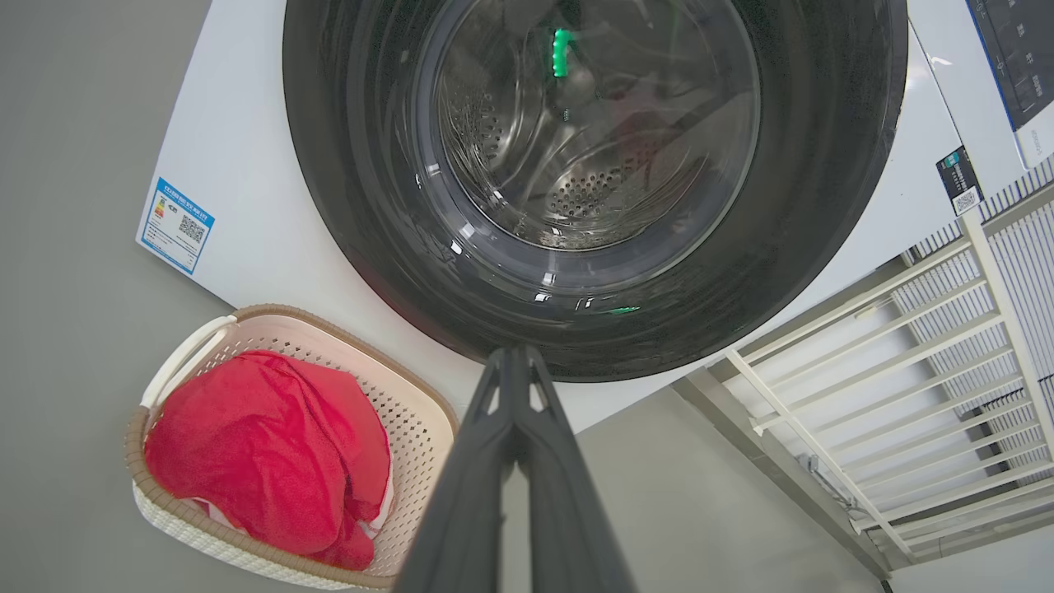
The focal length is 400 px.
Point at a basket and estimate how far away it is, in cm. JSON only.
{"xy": [276, 328], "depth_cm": 41.7}
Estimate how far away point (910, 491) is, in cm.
168.0
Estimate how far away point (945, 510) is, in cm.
172.5
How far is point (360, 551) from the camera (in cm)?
38.6
